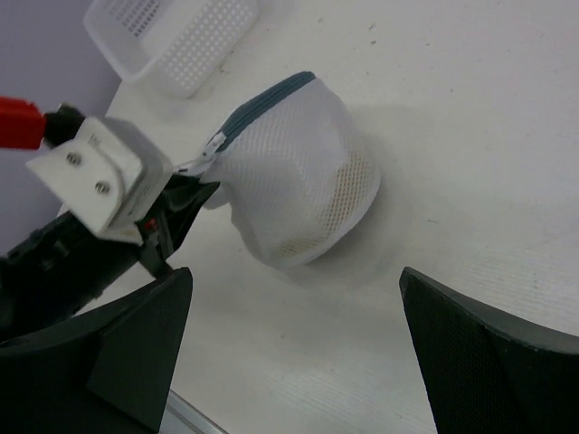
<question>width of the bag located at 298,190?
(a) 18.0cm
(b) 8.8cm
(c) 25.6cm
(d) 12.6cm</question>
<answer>d</answer>
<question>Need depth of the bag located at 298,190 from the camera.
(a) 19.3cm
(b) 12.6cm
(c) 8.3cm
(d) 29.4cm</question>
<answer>d</answer>
